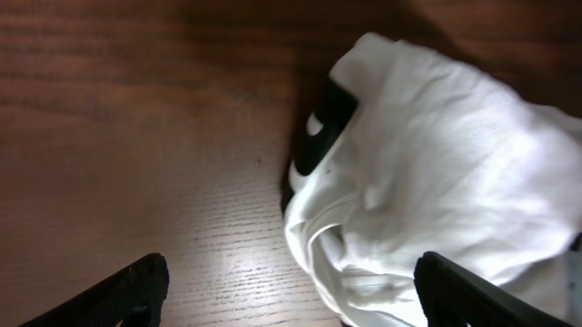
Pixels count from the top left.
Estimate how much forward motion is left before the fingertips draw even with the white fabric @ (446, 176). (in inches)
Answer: 1.3
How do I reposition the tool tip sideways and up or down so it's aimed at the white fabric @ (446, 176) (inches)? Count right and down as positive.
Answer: [2.4, -0.6]
